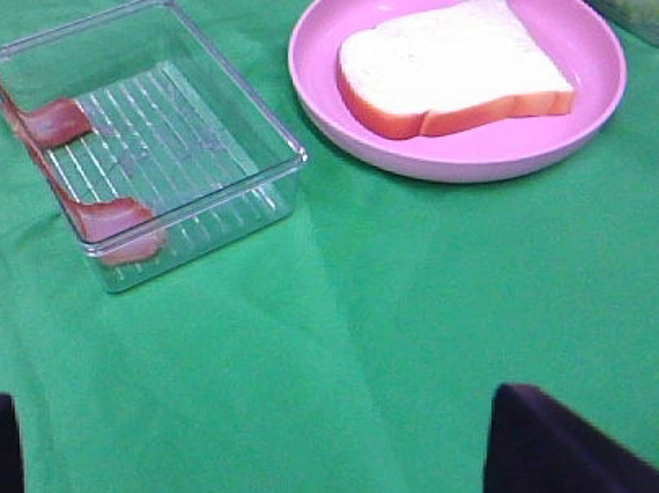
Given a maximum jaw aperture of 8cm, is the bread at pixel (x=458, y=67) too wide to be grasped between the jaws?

Yes.

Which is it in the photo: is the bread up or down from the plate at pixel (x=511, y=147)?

up

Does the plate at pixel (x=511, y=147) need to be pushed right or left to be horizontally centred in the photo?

left

